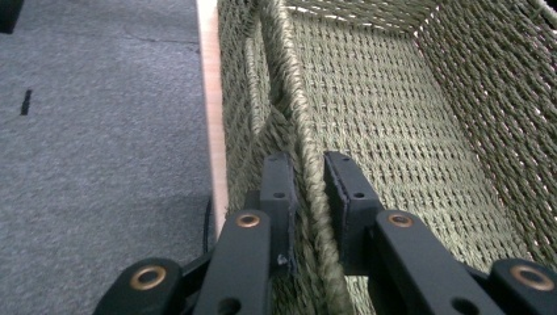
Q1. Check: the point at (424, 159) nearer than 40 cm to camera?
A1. Yes

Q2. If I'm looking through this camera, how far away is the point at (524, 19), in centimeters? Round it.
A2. Maybe 26 cm.

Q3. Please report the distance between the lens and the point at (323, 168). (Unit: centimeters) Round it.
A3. Looks like 9 cm.

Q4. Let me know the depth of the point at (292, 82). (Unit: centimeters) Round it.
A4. Its depth is about 10 cm.

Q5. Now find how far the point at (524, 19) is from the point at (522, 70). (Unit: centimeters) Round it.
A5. Just about 5 cm.

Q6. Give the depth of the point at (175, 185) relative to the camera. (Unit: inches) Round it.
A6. It's roughly 34 in from the lens.

